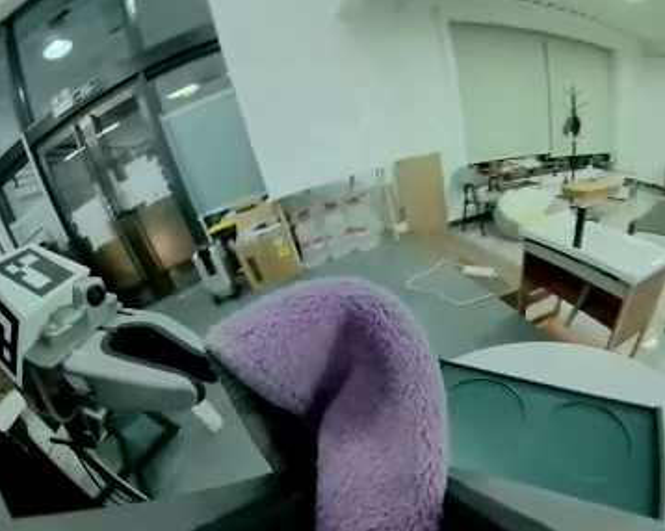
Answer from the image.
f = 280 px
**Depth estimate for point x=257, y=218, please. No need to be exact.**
2.8 m

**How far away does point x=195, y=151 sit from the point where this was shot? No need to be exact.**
3.1 m

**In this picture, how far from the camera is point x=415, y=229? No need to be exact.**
3.4 m

